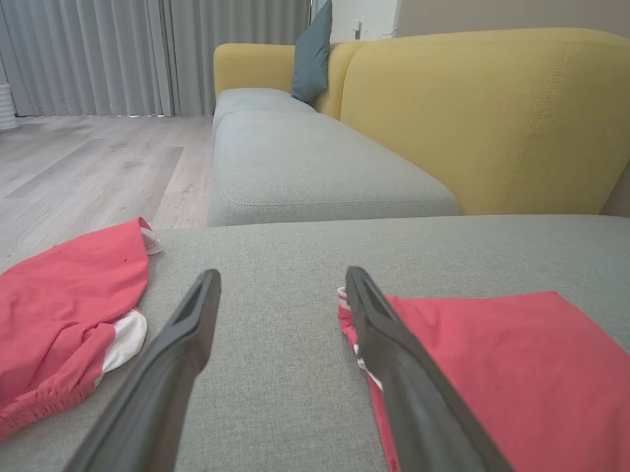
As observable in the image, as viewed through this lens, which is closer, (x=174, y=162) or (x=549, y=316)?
(x=549, y=316)

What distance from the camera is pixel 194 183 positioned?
5.407 ft

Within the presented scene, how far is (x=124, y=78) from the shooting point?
3.102m

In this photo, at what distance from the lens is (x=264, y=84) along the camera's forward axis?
2644 mm

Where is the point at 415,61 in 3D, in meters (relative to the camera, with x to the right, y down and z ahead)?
(0.303, -0.531, 1.025)

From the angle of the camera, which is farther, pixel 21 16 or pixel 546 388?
pixel 21 16

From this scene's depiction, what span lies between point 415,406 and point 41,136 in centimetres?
328.0

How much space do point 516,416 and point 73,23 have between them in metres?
4.143

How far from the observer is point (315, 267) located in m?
0.373

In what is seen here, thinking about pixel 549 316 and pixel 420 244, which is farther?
pixel 420 244

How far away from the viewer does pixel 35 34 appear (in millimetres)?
2754

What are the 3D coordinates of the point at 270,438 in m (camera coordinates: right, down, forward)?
(-0.029, 0.134, 0.202)

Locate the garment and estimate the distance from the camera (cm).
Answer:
(524, 380), 22.6 cm

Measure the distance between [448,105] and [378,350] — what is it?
3.027 feet

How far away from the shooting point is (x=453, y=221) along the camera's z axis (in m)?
0.533

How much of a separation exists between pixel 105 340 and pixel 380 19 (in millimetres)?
2213

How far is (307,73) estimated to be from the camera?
6.026 feet

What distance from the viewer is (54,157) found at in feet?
6.197
